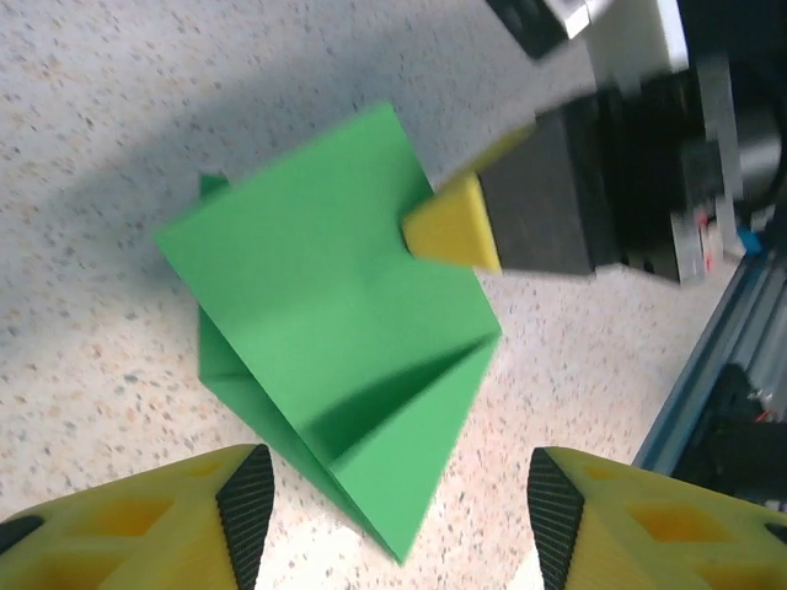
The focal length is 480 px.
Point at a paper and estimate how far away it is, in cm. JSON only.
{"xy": [333, 309], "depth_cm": 18.2}
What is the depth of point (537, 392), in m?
0.32
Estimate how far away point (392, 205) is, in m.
0.19
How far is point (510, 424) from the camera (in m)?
0.30
